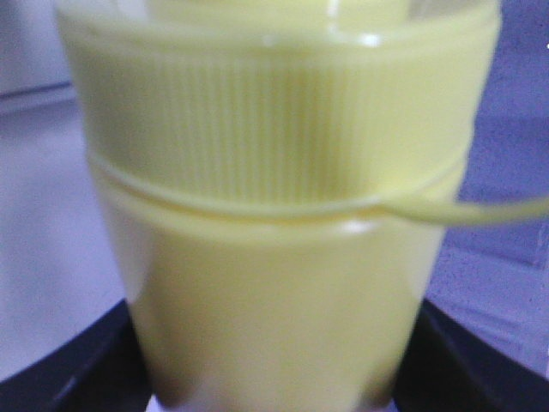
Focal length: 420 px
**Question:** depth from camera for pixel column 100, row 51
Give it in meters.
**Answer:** Estimated at 0.054 meters.

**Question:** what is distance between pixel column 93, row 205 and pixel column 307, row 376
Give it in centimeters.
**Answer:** Approximately 17.8 centimeters.

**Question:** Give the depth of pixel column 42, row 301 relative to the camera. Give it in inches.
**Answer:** Approximately 8.1 inches.

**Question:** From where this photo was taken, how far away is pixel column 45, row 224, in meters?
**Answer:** 0.199 meters from the camera.

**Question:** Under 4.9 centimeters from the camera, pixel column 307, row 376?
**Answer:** No

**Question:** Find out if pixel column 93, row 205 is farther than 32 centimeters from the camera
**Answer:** No

